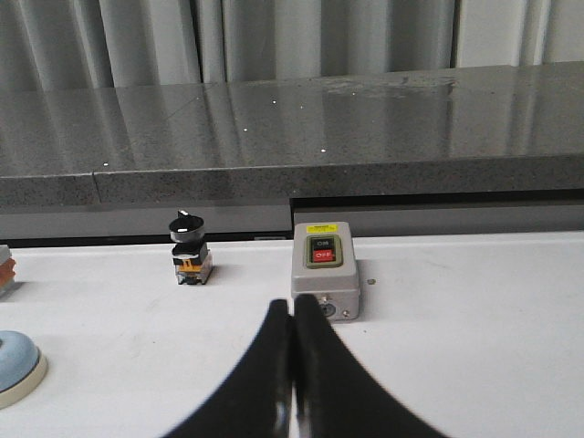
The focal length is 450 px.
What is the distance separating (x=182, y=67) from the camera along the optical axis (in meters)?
1.045

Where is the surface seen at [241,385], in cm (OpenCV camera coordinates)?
(-0.8, 2.9, 7.4)

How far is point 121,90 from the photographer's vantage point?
1.028 m

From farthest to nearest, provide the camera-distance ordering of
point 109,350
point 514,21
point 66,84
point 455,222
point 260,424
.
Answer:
point 66,84 → point 514,21 → point 455,222 → point 109,350 → point 260,424

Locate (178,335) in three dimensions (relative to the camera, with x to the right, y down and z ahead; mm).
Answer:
(-98, 112, 397)

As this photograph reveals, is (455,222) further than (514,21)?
No

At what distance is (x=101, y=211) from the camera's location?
0.545 m

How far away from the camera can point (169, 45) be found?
1.029 metres

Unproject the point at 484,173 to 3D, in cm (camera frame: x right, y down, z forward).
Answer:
(20.6, -3.7, 47.8)

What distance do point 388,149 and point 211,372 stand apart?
1.031 feet

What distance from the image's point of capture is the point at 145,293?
0.458m

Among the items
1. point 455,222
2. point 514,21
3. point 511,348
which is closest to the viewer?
point 511,348

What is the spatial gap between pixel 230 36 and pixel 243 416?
41.12 inches

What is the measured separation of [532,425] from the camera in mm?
292

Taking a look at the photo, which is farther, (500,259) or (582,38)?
(582,38)

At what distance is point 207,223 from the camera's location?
549 millimetres

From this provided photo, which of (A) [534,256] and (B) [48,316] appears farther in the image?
(A) [534,256]

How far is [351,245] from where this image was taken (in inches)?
16.42

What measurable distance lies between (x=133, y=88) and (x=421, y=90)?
64.2cm

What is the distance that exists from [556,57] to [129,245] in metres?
0.979

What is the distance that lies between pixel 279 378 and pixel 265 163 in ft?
1.431

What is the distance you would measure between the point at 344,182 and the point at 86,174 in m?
0.292

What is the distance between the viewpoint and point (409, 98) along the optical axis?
778mm
